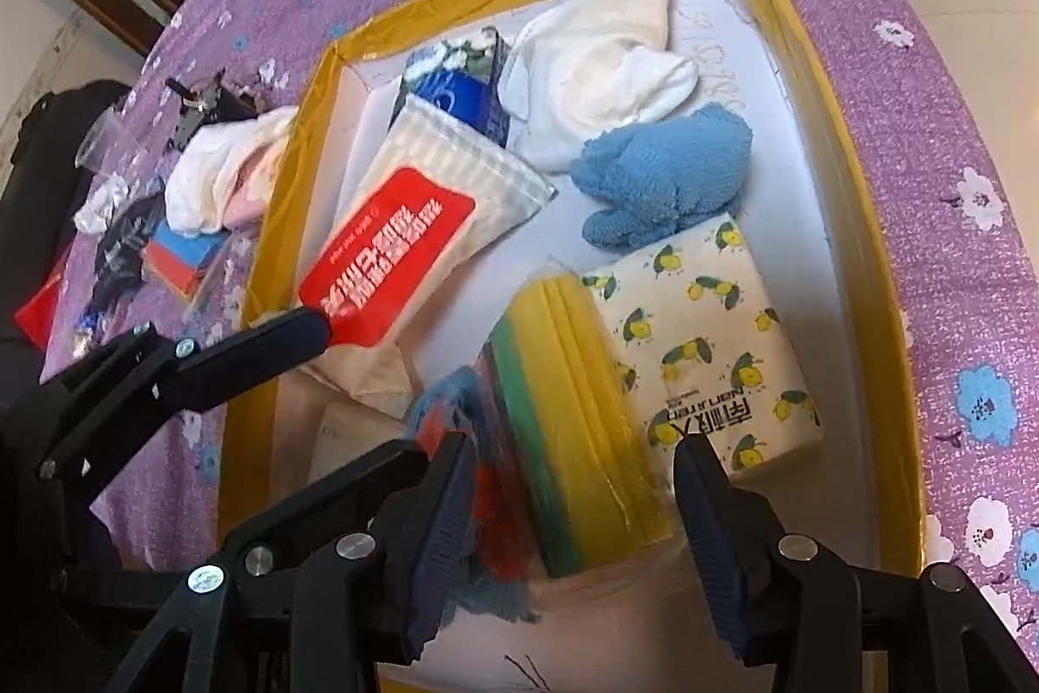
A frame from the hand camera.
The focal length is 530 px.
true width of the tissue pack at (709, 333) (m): 0.047
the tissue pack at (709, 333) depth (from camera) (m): 0.140
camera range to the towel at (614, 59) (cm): 18.3
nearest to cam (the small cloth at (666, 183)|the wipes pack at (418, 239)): small cloth
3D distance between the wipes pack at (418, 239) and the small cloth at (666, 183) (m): 0.095
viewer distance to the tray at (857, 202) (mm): 124
